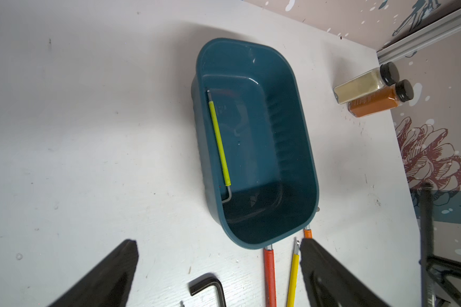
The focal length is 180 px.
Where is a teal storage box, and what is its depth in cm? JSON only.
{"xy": [246, 74], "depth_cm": 30.7}
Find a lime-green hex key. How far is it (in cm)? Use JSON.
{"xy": [225, 172], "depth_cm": 26.0}
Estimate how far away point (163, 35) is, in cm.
26.7
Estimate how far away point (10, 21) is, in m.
0.191
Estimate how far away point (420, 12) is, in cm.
49.5
